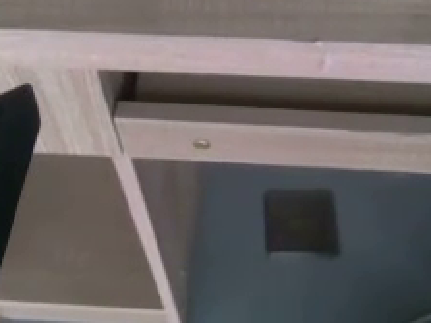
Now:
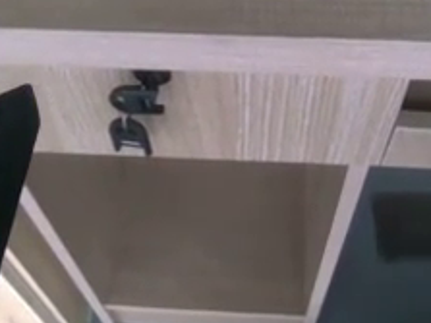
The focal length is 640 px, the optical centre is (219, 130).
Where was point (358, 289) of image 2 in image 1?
[239, 284]
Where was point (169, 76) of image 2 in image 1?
out of view
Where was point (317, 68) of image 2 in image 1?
out of view
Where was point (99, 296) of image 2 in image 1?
out of view
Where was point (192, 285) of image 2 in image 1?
[59, 278]
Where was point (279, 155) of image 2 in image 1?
hidden
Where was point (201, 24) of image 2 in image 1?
out of view
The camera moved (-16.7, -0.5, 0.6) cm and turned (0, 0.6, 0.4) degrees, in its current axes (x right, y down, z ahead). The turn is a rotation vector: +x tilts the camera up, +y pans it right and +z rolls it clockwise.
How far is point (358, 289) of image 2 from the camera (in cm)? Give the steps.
Same point in image 1: (239, 284)
Lens distortion: small
With the camera's turn undone = (239, 284) rotated by (0, -0.6, -0.4) degrees = (233, 284)
Shift in x = 233 − 358 = -125 px
Pixels from centre = 233 − 219 = 14 px
Depth = (focal length × move right − pixels from centre × move ahead) / shift = (640 × (-16.7) − 14 × 0.6) / (-125) = (-10688 − 8.4) / (-125) = -10696.4 / (-125) = 85.6 cm
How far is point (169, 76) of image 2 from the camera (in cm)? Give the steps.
Same point in image 1: out of view, so can't triangulate
Estimated depth ≈ 33.5 cm
